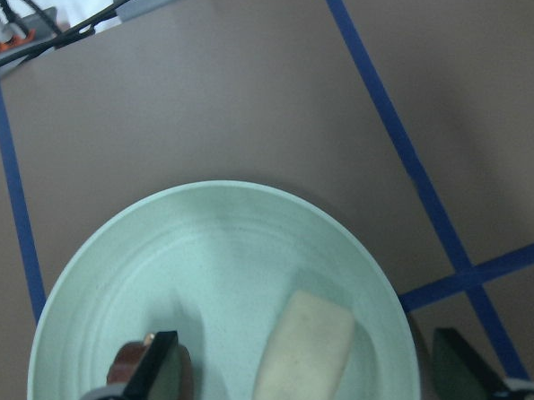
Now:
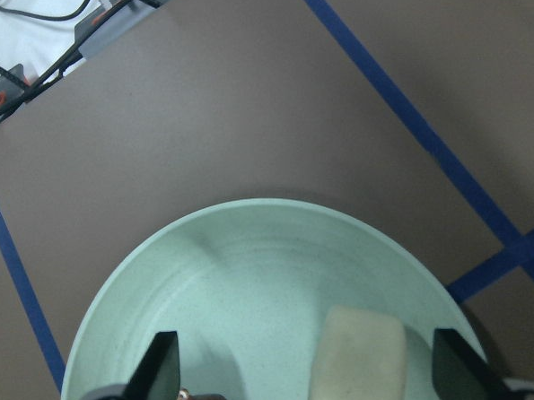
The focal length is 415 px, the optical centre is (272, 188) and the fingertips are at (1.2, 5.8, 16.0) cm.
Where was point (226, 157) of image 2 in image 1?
[232, 140]
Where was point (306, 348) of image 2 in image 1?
[266, 323]
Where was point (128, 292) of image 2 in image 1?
[119, 241]
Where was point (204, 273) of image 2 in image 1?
[190, 238]
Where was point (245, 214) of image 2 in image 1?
[239, 195]
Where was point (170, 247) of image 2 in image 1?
[165, 209]
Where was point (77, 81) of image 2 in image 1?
[110, 39]
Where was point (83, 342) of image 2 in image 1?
[69, 277]
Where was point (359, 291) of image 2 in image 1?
[323, 283]
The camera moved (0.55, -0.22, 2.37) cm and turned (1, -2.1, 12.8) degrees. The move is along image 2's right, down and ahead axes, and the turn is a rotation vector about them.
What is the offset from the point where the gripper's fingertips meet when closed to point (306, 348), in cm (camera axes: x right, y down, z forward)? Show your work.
Match in image 1: (266, 323)
Lens distortion: small
Corrected for the turn = (266, 323) rotated by (-1, 2.1, -12.8) degrees = (312, 327)
Shift in y = 327 - 348 = -21 px
Pixels from centre = 327 - 188 = 139 px
Depth = (focal length × move down - pixels from centre × move ahead) / shift = (415 × (-0.22) - 139 × 2.37) / (-21) = (-91.3 - 329.43) / (-21) = -420.73 / (-21) = 20.0 cm
Right of the camera = (x - centre x) × depth / focal length = (306 - 272) × 20.0 / 415 = 1.6 cm
Down from the camera = (y - centre y) × depth / focal length = (348 - 188) × 20.0 / 415 = 7.7 cm
From the fingertips = (right, down, depth) - fingertips = (1.6, 7.7, 20.0) - (1.2, 5.8, 16.0) = (0.4, 1.9, 4.0) cm
Would the fingertips close on that exact spot? no
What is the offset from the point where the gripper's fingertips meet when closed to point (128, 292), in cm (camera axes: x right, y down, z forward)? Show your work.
Match in image 1: (119, 241)
Lens distortion: small
Corrected for the turn = (119, 241) rotated by (-1, 2.1, -12.8) degrees = (152, 278)
Shift in x = 152 - 128 = 24 px
Pixels from centre = 152 - 272 = -120 px
Depth = (focal length × move right - pixels from centre × move ahead) / shift = (415 × 0.55 - (-120) × 2.37) / 24 = (228.25 - (-284.4)) / 24 = 512.65 / 24 = 21.4 cm
Right of the camera = (x - centre x) × depth / focal length = (128 - 272) × 21.4 / 415 = -7.4 cm
Down from the camera = (y - centre y) × depth / focal length = (292 - 188) × 21.4 / 415 = 5.4 cm
From the fingertips = (right, down, depth) - fingertips = (-7.4, 5.4, 21.4) - (1.2, 5.8, 16.0) = (-8.6, -0.4, 5.4) cm
Would the fingertips close on that exact spot? no
